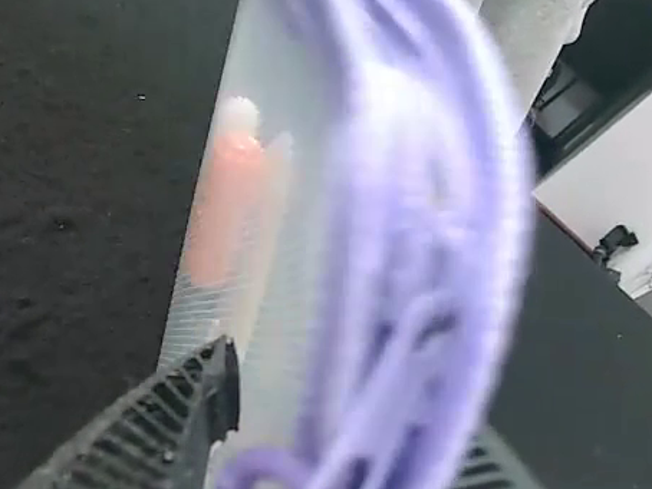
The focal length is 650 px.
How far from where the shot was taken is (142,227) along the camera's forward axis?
30.4 cm

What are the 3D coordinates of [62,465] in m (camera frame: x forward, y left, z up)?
(0.092, 0.038, -0.032)

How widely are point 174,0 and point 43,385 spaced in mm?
266

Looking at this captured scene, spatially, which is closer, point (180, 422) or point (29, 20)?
point (180, 422)

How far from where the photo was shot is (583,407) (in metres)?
0.38

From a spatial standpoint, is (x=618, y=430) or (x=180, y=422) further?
(x=618, y=430)

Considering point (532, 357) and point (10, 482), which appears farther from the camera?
point (532, 357)

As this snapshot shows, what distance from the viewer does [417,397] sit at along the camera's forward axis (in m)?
0.10

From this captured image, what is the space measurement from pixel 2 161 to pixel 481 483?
269mm

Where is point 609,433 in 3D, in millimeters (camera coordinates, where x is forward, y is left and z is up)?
(377, -160, -107)

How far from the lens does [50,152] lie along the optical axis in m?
0.30

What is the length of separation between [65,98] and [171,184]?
0.07 meters

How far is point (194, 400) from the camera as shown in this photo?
11.2cm

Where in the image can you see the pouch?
(407, 194)

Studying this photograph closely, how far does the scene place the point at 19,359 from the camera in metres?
0.24

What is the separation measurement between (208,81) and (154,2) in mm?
67

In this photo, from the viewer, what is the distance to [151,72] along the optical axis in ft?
1.20

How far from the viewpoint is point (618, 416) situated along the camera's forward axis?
0.39 meters
